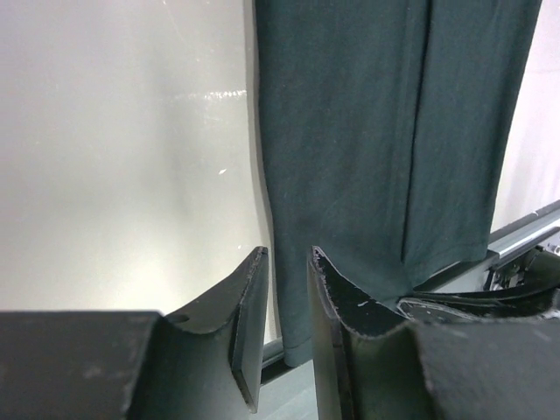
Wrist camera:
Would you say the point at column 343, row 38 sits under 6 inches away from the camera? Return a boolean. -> false
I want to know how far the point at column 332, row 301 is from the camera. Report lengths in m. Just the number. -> 0.089
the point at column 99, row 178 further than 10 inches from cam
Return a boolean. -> false
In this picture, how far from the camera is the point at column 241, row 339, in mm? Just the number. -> 66
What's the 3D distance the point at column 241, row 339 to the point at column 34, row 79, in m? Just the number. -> 0.135
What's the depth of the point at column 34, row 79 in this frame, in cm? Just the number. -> 13.2
